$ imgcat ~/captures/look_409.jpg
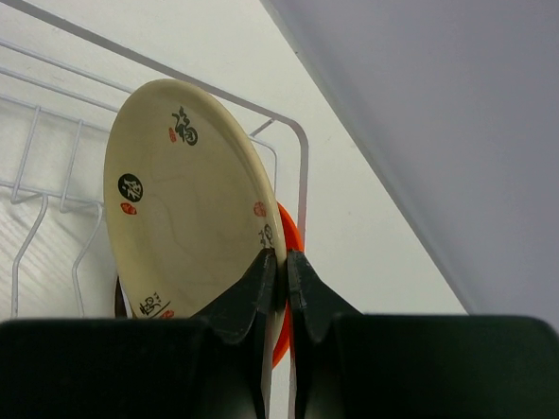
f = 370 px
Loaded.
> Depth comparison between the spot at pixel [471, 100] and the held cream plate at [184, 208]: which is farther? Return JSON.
{"result": "spot at pixel [471, 100]"}
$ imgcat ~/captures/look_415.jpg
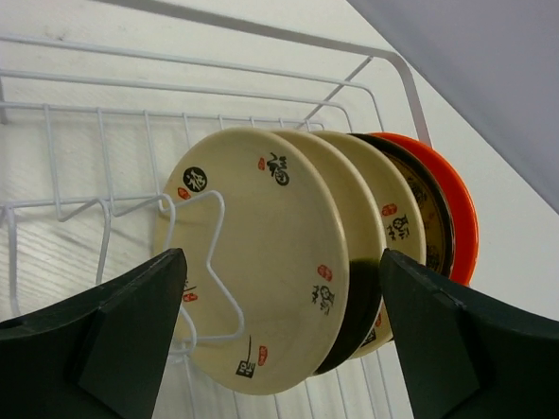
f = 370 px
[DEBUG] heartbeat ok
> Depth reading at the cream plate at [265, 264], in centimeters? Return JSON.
{"result_cm": 20.0}
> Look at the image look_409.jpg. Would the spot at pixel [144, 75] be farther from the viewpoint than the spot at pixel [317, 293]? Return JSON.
{"result": true}
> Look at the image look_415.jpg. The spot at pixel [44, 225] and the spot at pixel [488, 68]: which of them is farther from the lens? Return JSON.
{"result": "spot at pixel [488, 68]"}
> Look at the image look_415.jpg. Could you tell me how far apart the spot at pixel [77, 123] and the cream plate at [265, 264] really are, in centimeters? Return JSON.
{"result_cm": 17.1}
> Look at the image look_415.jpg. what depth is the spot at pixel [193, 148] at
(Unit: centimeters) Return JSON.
{"result_cm": 22.5}
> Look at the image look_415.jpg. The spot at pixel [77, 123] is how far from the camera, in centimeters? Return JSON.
{"result_cm": 25.8}
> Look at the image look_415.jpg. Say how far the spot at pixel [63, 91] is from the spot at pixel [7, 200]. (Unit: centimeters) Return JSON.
{"result_cm": 8.5}
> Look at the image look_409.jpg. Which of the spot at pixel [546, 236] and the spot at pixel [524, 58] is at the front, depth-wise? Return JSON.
{"result": "spot at pixel [524, 58]"}
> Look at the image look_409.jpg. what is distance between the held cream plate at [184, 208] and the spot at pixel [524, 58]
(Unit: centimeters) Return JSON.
{"result_cm": 39.6}
